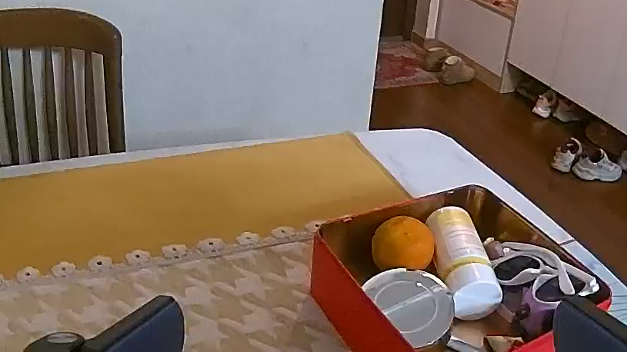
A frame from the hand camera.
[request] Is the gripper opening of 18 millimeters too narrow to fit around the bottle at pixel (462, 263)?
[reply] Yes.
[request] Seen from the wrist camera, is moving the bottle toward the yellow cloth at pixel (5, 225) a move to the right or to the left?
[reply] Left.
[request] Which horizontal direction in the frame leads the shiny round lid to the yellow cloth at pixel (5, 225)?
[reply] Left.
[request] Up or down: where is the shiny round lid in the image relative to the yellow cloth at pixel (5, 225)?
[reply] Down.
